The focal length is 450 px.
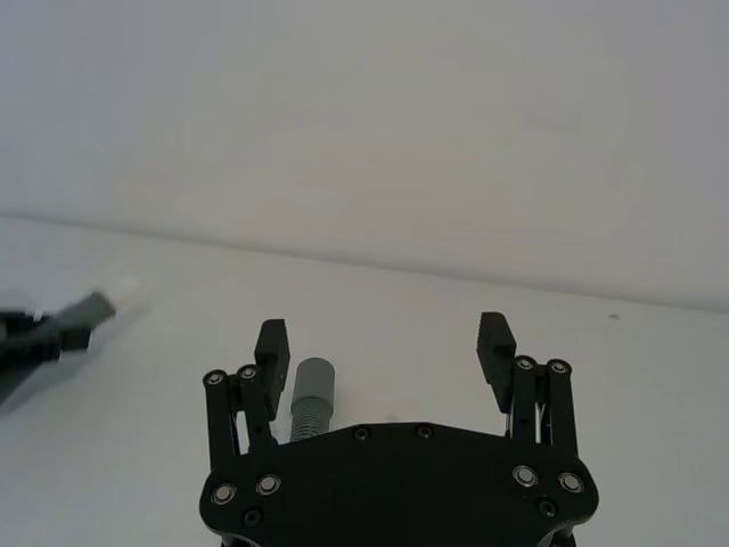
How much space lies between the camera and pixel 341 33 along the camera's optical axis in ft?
1.285

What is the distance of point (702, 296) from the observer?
0.458 meters

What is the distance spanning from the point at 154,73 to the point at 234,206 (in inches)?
6.15

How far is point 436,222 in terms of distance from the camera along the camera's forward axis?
1.534 ft

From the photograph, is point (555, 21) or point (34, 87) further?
point (34, 87)

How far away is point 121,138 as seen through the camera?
0.504 m

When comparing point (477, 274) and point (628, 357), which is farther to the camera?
point (477, 274)

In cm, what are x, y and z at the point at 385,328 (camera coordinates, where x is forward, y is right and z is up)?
(42.9, 1.8, -5.3)

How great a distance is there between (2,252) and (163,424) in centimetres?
35.8

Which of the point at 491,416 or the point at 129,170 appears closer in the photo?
the point at 491,416

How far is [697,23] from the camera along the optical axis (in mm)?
344

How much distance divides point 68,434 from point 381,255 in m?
0.325

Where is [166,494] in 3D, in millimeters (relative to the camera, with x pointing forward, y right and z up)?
(286, -129, -142)

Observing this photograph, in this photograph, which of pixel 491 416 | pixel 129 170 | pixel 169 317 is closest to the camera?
pixel 491 416

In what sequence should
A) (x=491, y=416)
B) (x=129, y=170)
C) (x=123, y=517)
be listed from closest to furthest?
(x=123, y=517) → (x=491, y=416) → (x=129, y=170)

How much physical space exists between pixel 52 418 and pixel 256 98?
328 millimetres

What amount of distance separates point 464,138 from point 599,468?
291 mm

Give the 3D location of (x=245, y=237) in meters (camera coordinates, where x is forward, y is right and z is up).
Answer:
(0.535, -0.145, 0.043)

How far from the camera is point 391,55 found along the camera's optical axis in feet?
1.286

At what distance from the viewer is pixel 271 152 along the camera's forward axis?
0.471 m

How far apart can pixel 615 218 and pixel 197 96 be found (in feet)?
1.421

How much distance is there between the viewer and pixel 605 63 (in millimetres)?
366

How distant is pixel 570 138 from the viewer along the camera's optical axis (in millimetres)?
398
